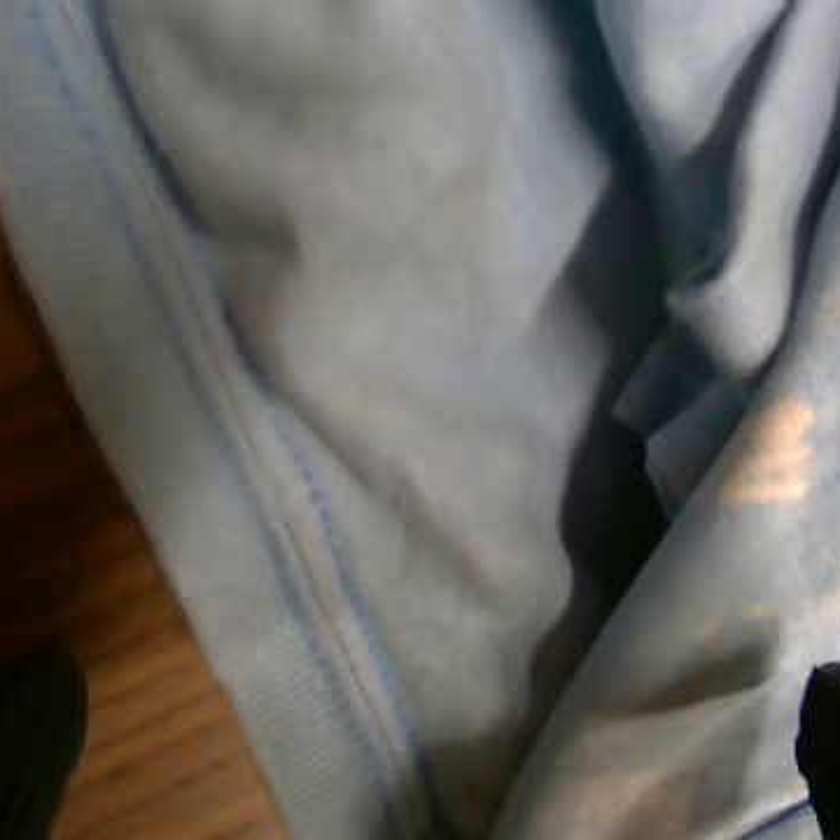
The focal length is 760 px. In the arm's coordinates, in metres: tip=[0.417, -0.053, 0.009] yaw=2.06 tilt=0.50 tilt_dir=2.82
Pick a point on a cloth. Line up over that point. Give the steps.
Cloth: pixel (460, 248)
Going straight down, the gripper lands at: (389, 631)
Offset right in the image ≈ 0.010 m
Offset up in the image ≈ 0.057 m
Image right, in the arm's axes = (cos(yaw), sin(yaw)) = (cos(2.06), sin(2.06)) = (-0.470, 0.883)
Image up, in the arm's axes = (-sin(yaw), cos(yaw)) = (-0.883, -0.470)
Move = offset right × image right + offset up × image up = 0.010 × (-0.470, 0.883) + 0.057 × (-0.883, -0.470) = (-0.055, -0.018) m
Goal = tip + move = (0.417, -0.053) + (-0.055, -0.018) = (0.362, -0.071) m
Length of the move = √((-0.055)² + (-0.018)²) = 0.058 m
Lined up already (within 0.02 m)? 0.058 ≥ 0.02, so no
